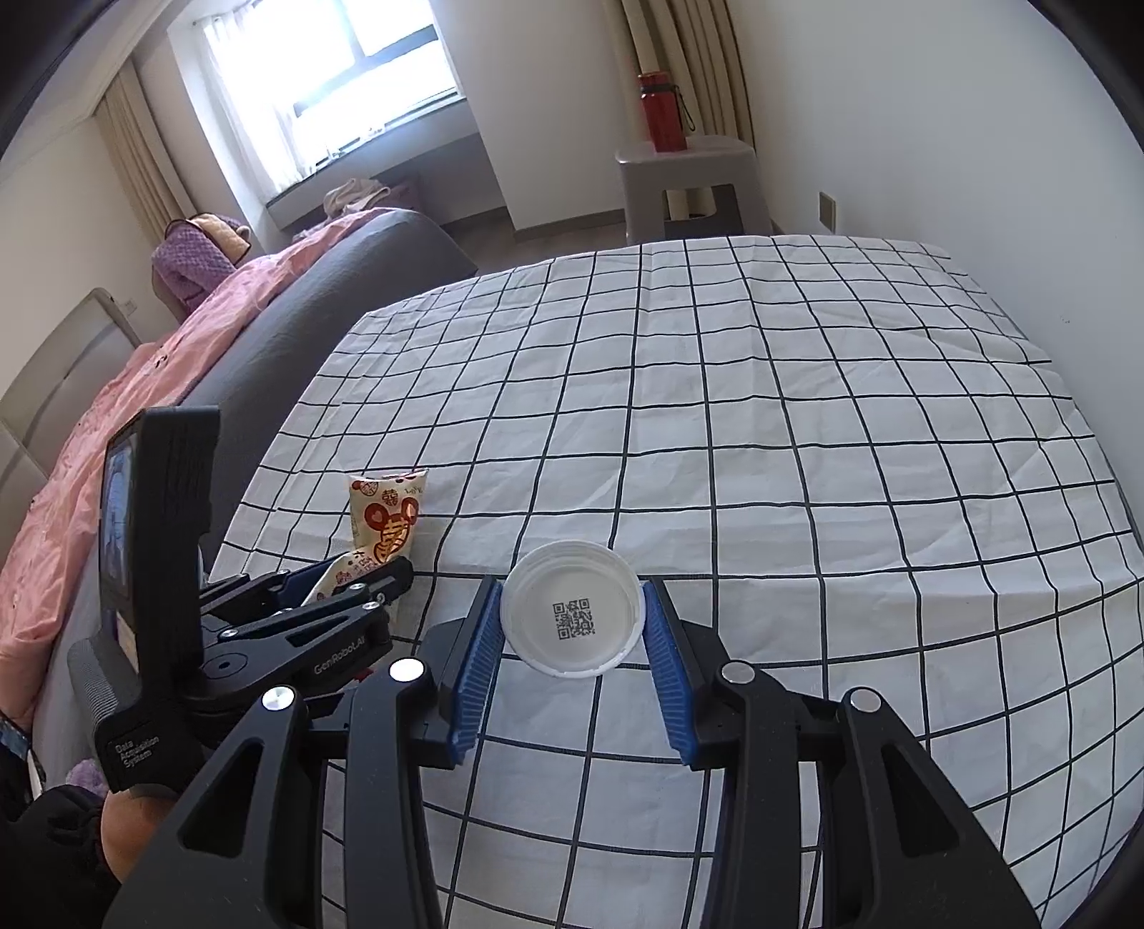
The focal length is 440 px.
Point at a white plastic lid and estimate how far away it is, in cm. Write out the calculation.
Position in the image: (570, 598)
Edge pixels: (572, 540), (572, 677)
Size in the image = 677 − 540 = 137 px
True size ≈ 4.0 cm
Depth = focal length × true size / size in the image = 440 × 4.0 / 137 = 12.8 cm
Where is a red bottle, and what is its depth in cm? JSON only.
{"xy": [657, 111], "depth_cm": 63.8}
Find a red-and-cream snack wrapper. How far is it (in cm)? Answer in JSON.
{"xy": [383, 504], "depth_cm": 22.6}
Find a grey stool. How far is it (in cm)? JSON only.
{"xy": [716, 162], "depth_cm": 64.2}
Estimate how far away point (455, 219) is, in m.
2.07
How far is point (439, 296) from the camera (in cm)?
46.8
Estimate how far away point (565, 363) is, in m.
0.31
